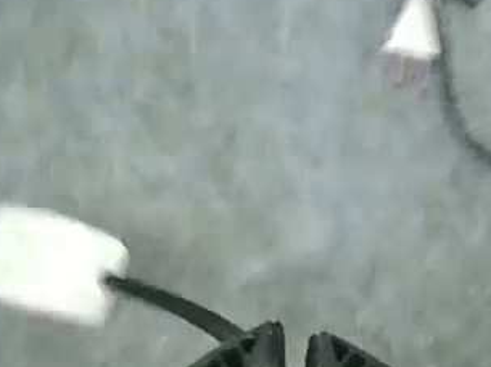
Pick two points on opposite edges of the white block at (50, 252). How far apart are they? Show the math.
Physical size ≈ 3.8 cm
Edge pixels: (29, 311), (64, 216)
Size in pixels = √((64 − 29)² + (311 − 216)²) = 101 px
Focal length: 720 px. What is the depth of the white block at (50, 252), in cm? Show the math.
Depth = focal length × physical size / size in pixels = 720 × 3.8 / 101 = 27.1 cm
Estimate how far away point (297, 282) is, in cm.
31.6
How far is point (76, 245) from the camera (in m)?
0.277
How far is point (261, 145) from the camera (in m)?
0.307
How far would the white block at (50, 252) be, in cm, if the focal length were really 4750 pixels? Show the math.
Depth = focal length × physical size / size in pixels = 4750 × 3.8 / 101 = 178.7 cm
